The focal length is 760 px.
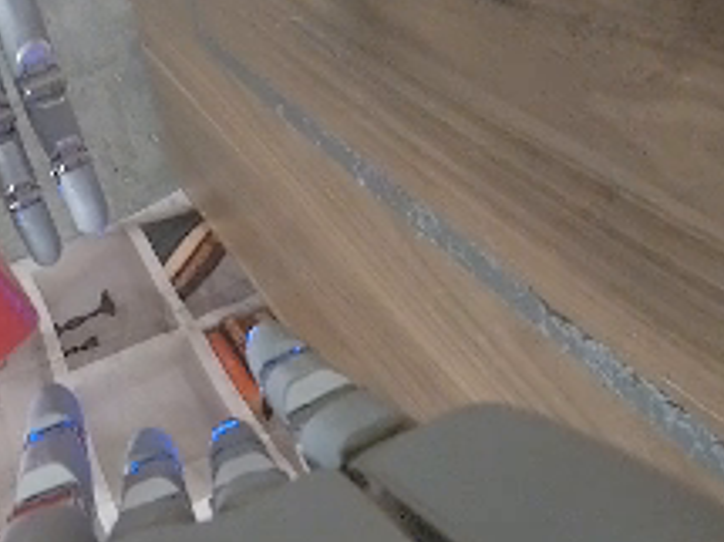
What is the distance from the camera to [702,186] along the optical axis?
0.891ft

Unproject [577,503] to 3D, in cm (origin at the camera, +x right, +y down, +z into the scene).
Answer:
(1.8, 1.9, 7.4)

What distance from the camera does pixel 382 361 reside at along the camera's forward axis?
21.57 inches

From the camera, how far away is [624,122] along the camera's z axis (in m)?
0.289

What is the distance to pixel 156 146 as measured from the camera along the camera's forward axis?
925mm

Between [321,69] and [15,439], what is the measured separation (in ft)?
1.498

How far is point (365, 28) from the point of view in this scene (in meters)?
0.407

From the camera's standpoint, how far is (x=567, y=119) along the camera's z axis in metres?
0.310

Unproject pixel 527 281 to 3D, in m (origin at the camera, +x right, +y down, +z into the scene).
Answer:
(0.064, 0.006, 0.366)

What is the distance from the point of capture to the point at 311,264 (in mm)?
604

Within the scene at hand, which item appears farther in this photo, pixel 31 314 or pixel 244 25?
pixel 244 25

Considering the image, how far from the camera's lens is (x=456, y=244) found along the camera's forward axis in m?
0.407

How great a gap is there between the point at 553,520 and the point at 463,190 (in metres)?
0.316

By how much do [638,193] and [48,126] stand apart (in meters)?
0.202

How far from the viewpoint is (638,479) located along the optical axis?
3.01 inches

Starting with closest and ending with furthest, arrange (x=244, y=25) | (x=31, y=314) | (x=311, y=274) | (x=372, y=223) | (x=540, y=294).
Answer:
(x=31, y=314) → (x=540, y=294) → (x=372, y=223) → (x=244, y=25) → (x=311, y=274)

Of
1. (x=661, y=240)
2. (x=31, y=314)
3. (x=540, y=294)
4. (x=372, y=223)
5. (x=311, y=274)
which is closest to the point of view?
(x=31, y=314)

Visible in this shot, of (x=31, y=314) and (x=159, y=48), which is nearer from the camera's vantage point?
(x=31, y=314)

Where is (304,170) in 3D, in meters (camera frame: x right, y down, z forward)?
(-0.043, -0.064, 0.546)

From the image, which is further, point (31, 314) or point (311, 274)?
point (311, 274)

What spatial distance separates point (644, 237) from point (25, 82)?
220 millimetres

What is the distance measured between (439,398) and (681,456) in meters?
0.176

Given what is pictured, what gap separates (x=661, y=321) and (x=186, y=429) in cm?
46.4
